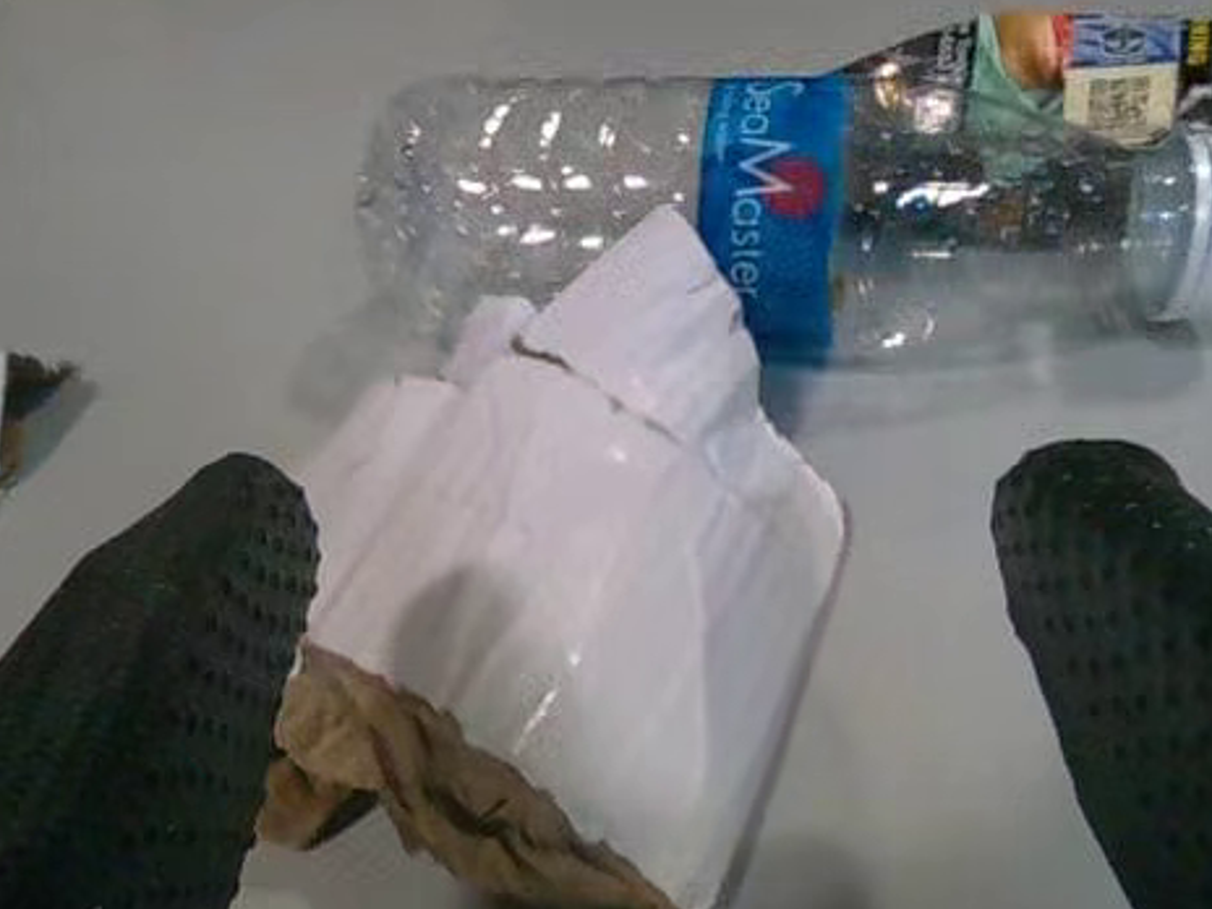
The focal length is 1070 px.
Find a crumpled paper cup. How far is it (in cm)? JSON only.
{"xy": [562, 583], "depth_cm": 13.8}
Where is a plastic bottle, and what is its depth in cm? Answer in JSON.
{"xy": [824, 228], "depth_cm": 17.7}
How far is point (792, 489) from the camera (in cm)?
16.5
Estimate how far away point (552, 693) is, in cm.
12.9
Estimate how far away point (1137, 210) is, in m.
0.173
